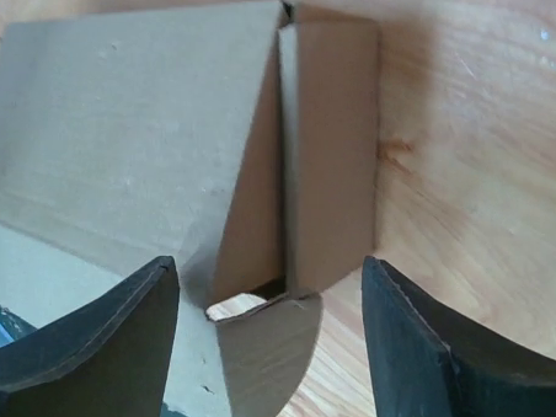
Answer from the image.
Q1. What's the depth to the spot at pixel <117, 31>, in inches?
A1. Somewhere near 7.6 in.

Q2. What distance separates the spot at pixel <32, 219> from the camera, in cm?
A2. It's about 20.4 cm away.

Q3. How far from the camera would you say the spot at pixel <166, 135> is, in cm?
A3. 16.7 cm from the camera.

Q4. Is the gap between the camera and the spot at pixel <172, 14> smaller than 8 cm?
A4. No

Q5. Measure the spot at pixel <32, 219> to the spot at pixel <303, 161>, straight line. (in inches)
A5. I get 4.5 in.

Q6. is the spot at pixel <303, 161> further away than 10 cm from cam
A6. Yes

